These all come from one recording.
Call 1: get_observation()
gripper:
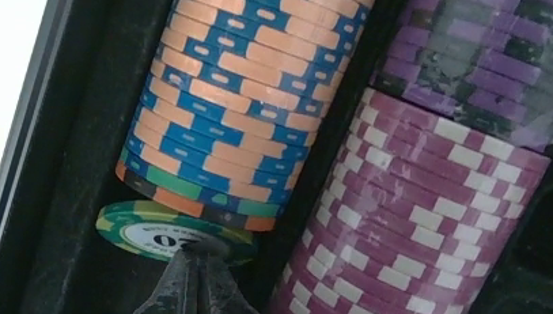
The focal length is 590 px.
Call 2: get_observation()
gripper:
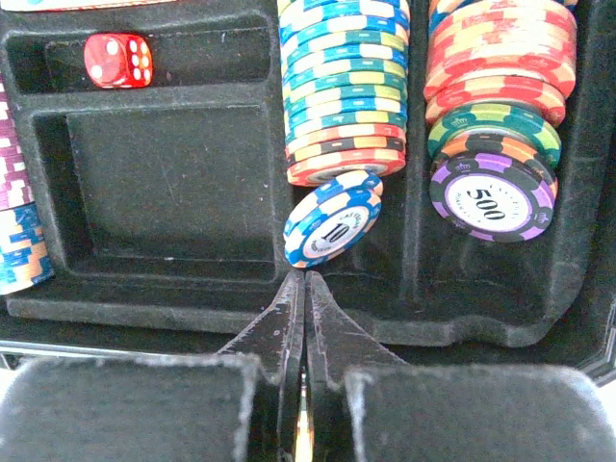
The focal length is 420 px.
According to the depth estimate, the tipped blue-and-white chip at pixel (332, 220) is 5 inches from the camera.
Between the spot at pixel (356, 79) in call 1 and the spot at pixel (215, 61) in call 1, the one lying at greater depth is the spot at pixel (356, 79) in call 1.
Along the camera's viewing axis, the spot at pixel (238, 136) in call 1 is 5 inches out.
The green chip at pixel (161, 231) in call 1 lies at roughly 5 inches from the camera.
